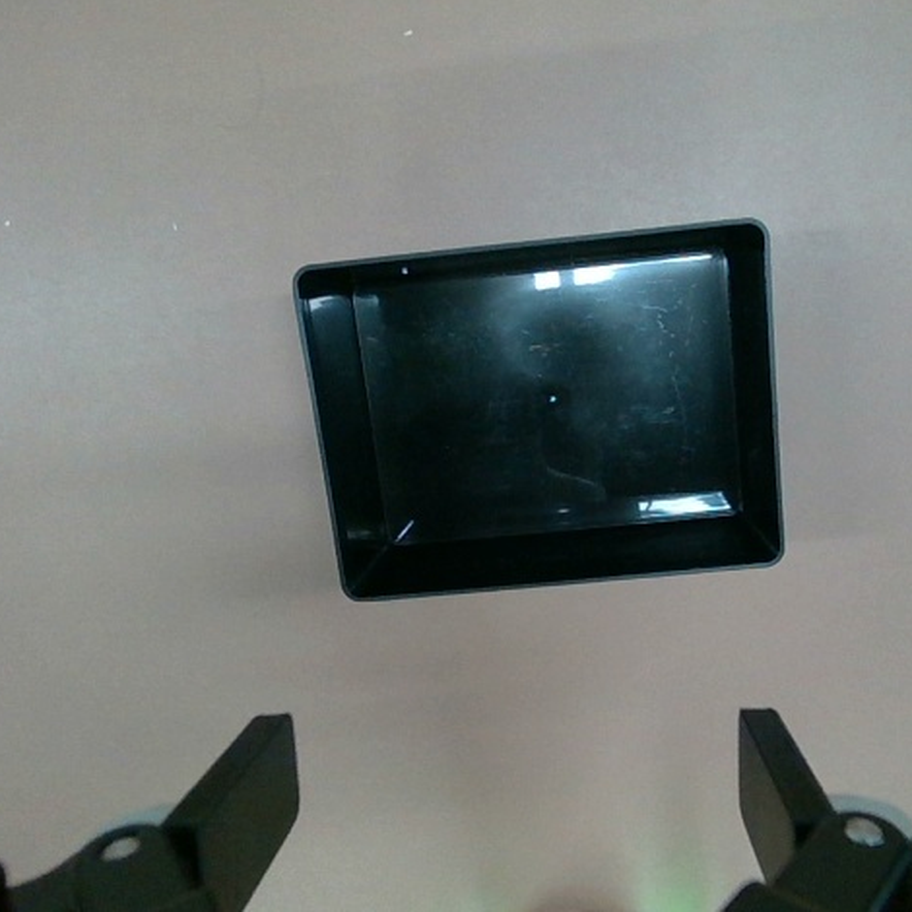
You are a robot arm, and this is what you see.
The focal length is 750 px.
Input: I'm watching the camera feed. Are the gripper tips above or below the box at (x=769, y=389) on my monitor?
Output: Below.
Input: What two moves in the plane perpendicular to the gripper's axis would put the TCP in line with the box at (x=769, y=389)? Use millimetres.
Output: Right by 157 mm and up by 59 mm.
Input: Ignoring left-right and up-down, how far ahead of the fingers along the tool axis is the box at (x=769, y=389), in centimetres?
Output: 37.5 cm.
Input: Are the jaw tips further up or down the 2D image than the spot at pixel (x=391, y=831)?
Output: Up.
